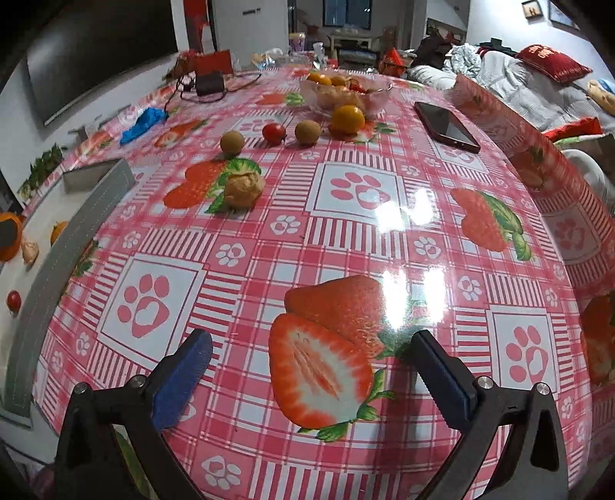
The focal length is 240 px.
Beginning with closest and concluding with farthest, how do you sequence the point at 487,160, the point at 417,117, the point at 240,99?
the point at 487,160 < the point at 417,117 < the point at 240,99

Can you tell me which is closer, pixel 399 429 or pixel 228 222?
pixel 399 429

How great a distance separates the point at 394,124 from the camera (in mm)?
263

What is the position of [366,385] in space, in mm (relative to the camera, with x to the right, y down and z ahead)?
(26, 58, 99)

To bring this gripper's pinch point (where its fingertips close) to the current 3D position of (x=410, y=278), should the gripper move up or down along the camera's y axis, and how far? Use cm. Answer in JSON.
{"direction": "up", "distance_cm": 2.7}

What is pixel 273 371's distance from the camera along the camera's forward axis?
0.337ft

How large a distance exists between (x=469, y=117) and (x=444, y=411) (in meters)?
0.51

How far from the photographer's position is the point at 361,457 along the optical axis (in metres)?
0.08

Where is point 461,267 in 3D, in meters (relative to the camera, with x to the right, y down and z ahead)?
(0.103, 0.003, 0.137)

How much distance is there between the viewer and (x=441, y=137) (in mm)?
240

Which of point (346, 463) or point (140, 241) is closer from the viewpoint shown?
point (346, 463)

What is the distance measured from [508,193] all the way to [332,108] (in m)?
0.23

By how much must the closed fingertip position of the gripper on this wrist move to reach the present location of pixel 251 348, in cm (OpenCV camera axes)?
(-3.0, 0.6, -2.0)

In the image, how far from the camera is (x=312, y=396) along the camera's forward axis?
3.79 inches

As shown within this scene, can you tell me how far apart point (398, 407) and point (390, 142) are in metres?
0.25

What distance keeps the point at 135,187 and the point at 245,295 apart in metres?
0.20

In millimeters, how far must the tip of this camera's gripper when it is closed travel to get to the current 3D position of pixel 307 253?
44

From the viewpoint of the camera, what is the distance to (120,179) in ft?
0.58

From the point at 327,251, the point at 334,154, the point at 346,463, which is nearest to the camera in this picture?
the point at 346,463

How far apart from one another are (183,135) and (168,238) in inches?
8.03

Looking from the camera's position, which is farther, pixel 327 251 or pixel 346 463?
pixel 327 251

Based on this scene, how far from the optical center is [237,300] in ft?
0.41

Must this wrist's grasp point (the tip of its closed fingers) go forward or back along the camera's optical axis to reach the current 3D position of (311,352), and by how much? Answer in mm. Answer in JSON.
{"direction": "back", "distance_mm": 21}

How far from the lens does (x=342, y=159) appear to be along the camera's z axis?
0.20 m

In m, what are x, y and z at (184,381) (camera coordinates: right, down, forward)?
(-0.050, 0.047, 0.076)

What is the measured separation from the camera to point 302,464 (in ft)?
0.25

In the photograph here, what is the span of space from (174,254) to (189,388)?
3.80 inches
